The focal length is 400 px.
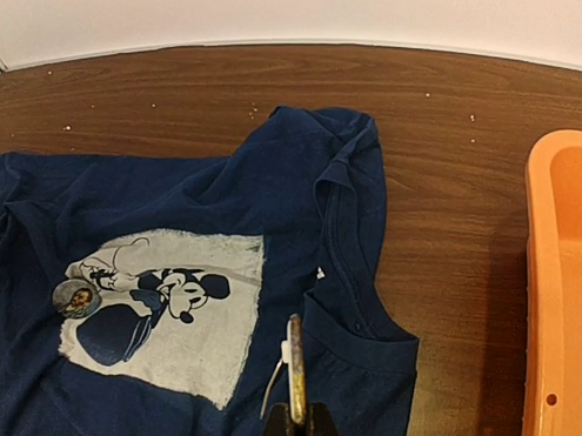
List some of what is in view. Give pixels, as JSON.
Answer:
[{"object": "brooch", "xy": [294, 359]}]

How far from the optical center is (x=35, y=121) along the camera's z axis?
20.56 inches

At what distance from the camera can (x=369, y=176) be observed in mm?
349

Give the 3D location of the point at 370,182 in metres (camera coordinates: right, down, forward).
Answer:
(0.070, -0.031, 0.347)

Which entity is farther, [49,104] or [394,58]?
[49,104]

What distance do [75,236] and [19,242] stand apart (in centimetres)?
8.4

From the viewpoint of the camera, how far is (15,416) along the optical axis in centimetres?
27.3

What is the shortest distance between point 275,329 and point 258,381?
0.04 m

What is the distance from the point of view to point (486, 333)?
27.6 centimetres

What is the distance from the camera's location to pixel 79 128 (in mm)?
487

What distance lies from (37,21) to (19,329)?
58.1cm

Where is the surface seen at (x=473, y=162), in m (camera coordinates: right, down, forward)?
(0.180, -0.054, 0.365)

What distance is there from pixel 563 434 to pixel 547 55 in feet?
1.59

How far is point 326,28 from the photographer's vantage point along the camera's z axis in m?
0.52

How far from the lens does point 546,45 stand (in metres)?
0.44

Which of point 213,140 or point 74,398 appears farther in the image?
point 213,140

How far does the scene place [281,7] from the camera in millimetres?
506

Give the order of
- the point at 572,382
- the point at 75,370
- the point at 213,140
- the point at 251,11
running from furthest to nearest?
1. the point at 251,11
2. the point at 213,140
3. the point at 75,370
4. the point at 572,382
